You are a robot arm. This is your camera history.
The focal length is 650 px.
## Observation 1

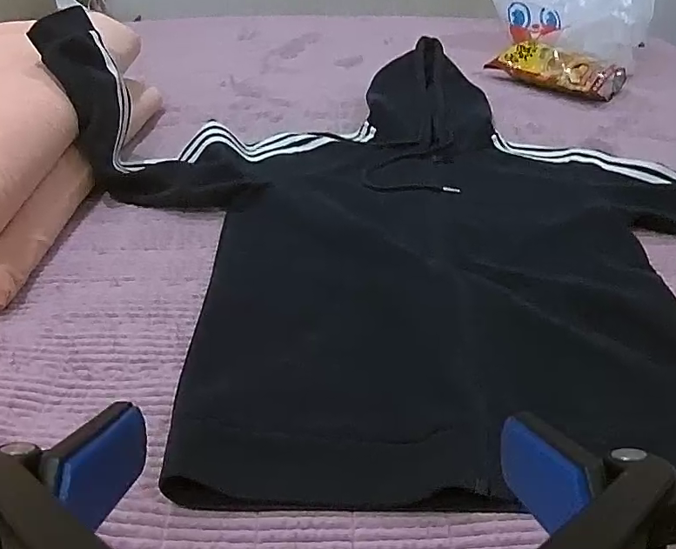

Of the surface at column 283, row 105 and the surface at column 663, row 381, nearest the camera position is the surface at column 663, row 381.
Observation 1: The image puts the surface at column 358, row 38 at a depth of 1527 millimetres.
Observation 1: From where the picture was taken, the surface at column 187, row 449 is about 500 millimetres away.
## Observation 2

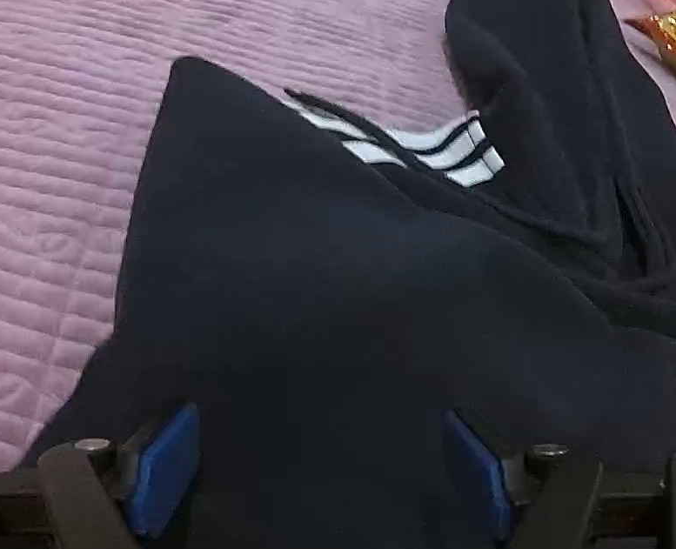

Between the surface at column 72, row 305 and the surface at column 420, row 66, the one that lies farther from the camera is the surface at column 420, row 66.
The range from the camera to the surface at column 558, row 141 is 346 millimetres.
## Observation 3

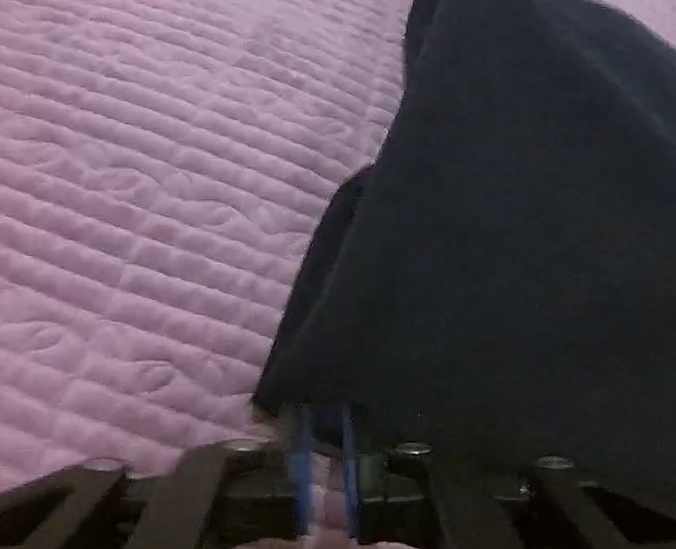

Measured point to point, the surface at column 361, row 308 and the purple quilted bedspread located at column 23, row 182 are 129 millimetres apart.
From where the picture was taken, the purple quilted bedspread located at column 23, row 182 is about 210 millimetres away.
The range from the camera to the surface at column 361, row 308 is 177 millimetres.
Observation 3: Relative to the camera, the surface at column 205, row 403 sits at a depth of 190 millimetres.
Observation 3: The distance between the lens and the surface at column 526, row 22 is 244 millimetres.
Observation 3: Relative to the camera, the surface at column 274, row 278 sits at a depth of 222 millimetres.
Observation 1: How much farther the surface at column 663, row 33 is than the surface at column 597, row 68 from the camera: 1121 millimetres.
